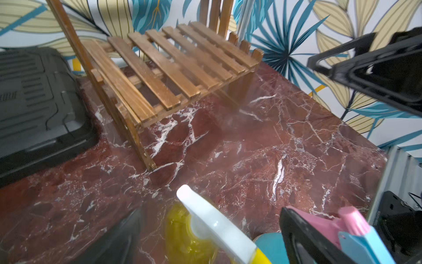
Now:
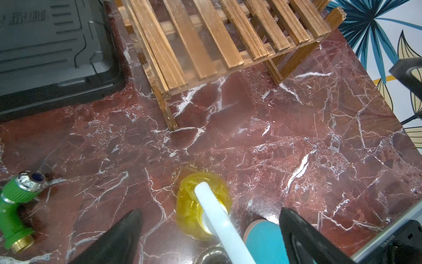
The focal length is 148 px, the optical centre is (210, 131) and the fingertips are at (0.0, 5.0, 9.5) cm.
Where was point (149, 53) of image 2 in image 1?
[120, 99]
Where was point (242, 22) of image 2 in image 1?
[194, 68]
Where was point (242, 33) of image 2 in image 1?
[195, 74]
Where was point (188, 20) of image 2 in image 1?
[150, 72]
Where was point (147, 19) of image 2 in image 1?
[116, 76]
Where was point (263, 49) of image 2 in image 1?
[213, 81]
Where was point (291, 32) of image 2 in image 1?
[231, 68]
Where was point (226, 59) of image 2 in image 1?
[186, 92]
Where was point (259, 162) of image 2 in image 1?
[241, 178]
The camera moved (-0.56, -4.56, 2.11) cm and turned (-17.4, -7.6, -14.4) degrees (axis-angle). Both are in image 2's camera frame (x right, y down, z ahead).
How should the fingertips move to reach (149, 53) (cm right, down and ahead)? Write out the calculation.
In image 1: (120, 99)
Lens distortion: small, but non-square pixels can throw off triangulation
Depth ≈ 17.7 cm
Right of the camera ≈ -7.4 cm
Down from the camera ≈ -8.7 cm
From the fingertips = (right, down, depth) − fingertips = (-7.4, -8.7, 17.7) − (0.0, 5.0, 9.5) = (-7.4, -13.7, 8.2) cm
Would closing now pinch that exact spot? no
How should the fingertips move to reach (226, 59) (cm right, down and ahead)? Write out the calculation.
In image 1: (186, 92)
Lens distortion: small, but non-square pixels can throw off triangulation
Depth ≈ 19.2 cm
Right of the camera ≈ 2.0 cm
Down from the camera ≈ -8.7 cm
From the fingertips = (right, down, depth) − fingertips = (2.0, -8.7, 19.2) − (0.0, 5.0, 9.5) = (2.0, -13.7, 9.7) cm
Would closing now pinch that exact spot? no
